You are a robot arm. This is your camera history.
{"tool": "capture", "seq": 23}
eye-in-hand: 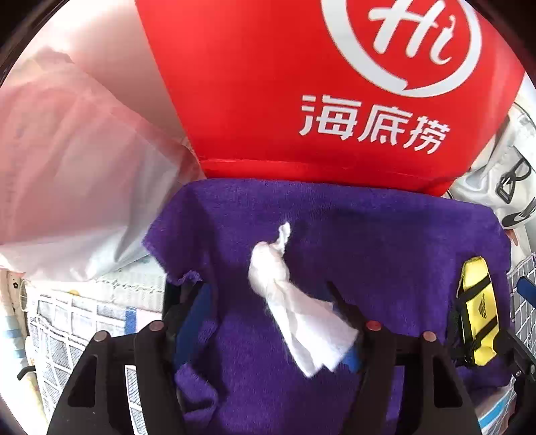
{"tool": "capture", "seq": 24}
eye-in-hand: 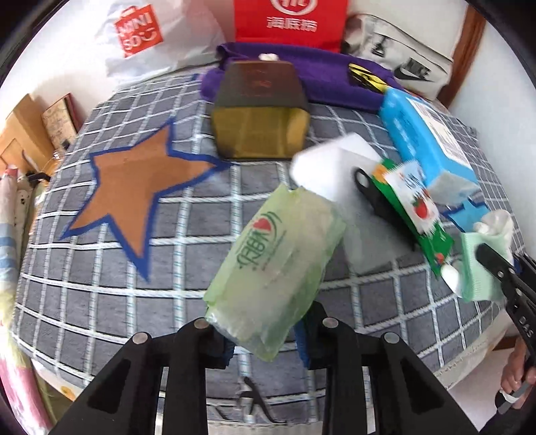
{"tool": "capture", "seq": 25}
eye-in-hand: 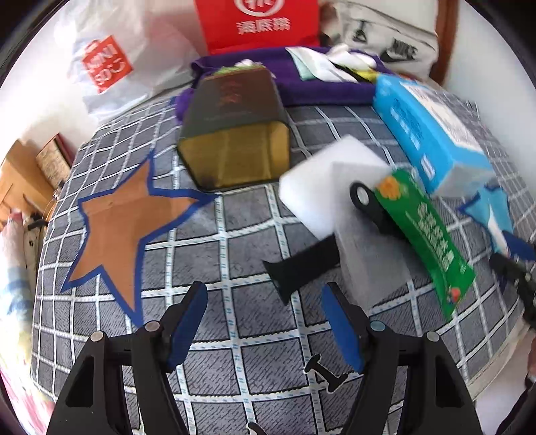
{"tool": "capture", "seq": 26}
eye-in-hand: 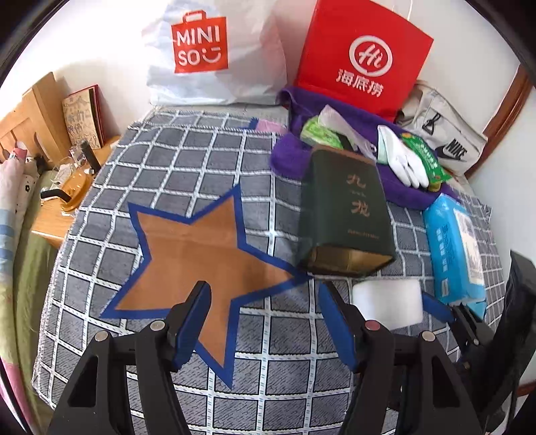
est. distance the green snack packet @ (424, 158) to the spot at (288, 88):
26.9 cm
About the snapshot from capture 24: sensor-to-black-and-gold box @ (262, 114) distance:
13.9 cm
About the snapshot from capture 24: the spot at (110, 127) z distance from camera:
21.3 cm
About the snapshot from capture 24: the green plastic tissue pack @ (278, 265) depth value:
7.1 cm
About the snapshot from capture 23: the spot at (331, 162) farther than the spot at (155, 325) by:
5.2 cm
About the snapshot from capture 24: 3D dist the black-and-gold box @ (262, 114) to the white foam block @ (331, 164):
6.6 cm
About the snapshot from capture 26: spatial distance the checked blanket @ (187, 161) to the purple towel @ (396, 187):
27.7 cm
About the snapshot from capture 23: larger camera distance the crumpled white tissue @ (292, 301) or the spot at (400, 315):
The spot at (400, 315)
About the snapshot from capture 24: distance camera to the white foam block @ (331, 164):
14.4 cm
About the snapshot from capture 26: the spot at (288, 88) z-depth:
29.2 cm
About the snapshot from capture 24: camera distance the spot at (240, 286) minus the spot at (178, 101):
-16.3 cm
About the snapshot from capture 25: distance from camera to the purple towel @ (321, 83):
19.0 cm
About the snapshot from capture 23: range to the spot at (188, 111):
8.9 cm
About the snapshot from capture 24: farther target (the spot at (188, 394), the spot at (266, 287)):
The spot at (266, 287)
